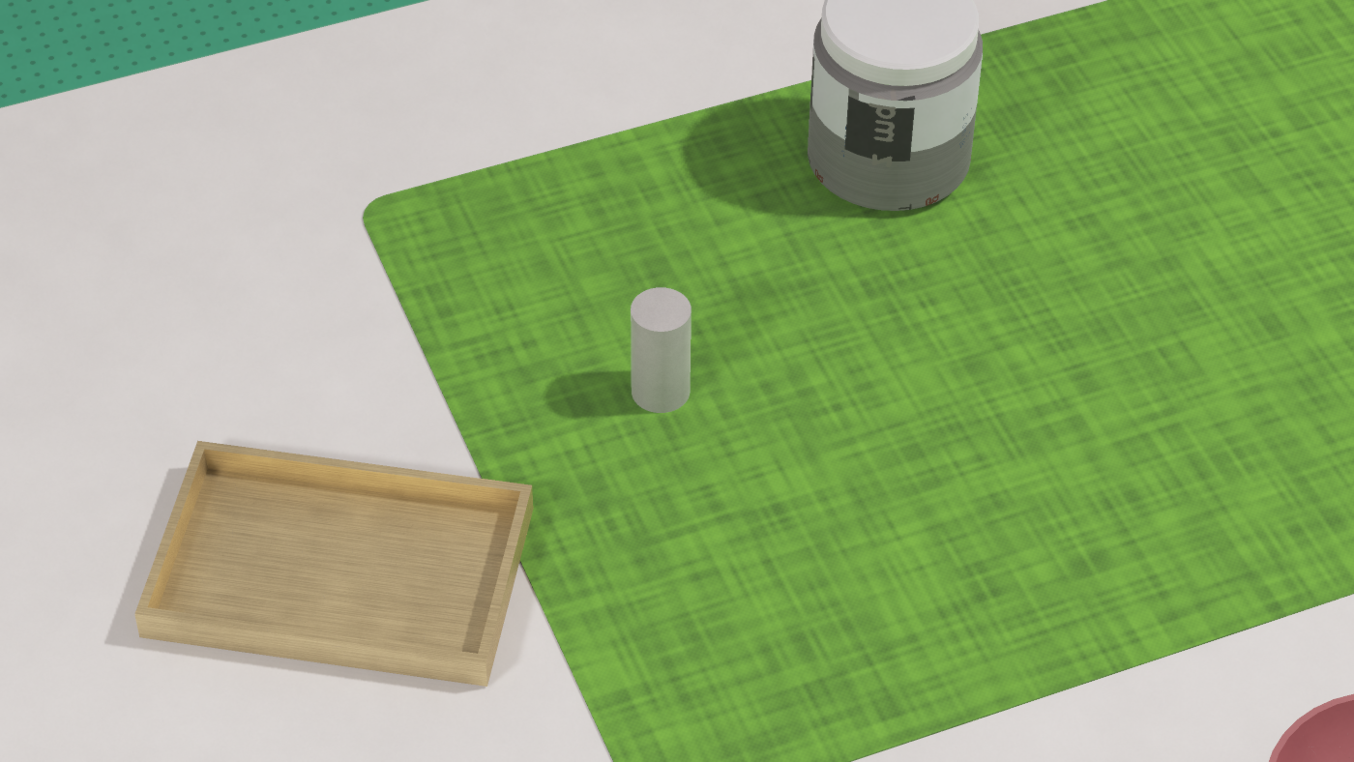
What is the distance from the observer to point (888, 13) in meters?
1.511

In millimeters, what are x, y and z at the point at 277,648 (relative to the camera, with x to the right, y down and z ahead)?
(-183, 122, 1362)

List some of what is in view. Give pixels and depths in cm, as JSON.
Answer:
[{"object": "tray", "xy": [338, 563], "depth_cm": 140.0}]

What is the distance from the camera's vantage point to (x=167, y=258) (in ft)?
5.046

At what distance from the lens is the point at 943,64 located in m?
1.490

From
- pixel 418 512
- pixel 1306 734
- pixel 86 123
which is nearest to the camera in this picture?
pixel 1306 734

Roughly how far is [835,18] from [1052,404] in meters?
0.224

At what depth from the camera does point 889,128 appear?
1511 mm

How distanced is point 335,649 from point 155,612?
8.5cm

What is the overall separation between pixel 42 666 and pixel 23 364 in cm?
19.0

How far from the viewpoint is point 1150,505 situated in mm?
1431

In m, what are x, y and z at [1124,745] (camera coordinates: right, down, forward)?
(0.201, 0.164, 1.339)

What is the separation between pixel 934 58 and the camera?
4.882ft

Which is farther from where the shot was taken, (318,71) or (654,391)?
(318,71)

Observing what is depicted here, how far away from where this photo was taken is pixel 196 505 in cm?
142.3

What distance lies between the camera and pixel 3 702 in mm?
1351

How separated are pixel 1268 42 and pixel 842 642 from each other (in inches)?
19.14

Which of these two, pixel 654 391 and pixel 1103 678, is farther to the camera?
pixel 654 391
